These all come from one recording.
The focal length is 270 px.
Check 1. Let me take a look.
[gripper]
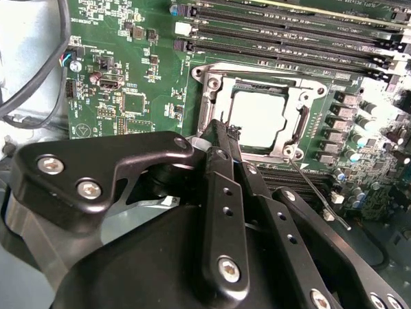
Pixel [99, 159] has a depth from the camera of 83 millimetres.
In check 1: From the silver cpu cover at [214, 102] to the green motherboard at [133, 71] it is 63 millimetres.
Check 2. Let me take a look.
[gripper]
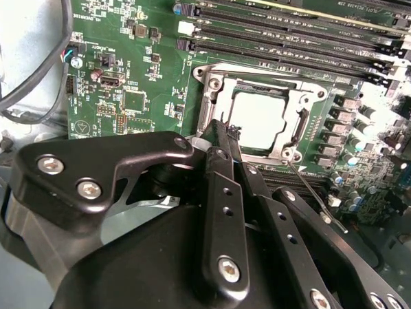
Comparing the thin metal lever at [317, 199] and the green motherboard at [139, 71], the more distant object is the thin metal lever.
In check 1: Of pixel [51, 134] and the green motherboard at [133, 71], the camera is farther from pixel [51, 134].
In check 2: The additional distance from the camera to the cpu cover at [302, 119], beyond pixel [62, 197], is 147 millimetres.
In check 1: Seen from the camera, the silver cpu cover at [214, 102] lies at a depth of 203 millimetres.
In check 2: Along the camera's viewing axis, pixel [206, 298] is 61 millimetres out.
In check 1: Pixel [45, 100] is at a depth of 216 millimetres.
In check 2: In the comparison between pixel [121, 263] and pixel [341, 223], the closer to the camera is pixel [121, 263].
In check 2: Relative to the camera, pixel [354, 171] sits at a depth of 243 millimetres.
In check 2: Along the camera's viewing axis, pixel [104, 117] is 211 millimetres out.
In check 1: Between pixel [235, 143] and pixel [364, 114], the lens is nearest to pixel [235, 143].
